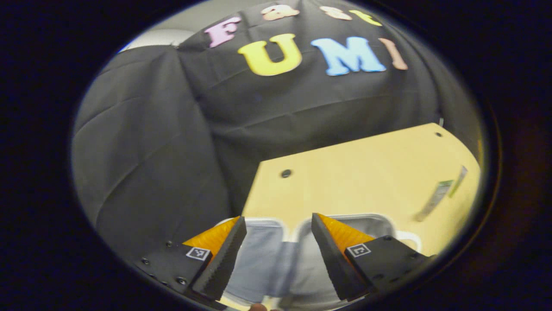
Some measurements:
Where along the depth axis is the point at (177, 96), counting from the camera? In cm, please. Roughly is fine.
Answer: 77
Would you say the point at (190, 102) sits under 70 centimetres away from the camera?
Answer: No.
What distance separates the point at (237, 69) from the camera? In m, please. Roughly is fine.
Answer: 0.73
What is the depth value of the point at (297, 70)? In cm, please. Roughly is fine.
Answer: 68
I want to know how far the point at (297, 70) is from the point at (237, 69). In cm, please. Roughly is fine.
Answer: 41
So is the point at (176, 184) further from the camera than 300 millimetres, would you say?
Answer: Yes.
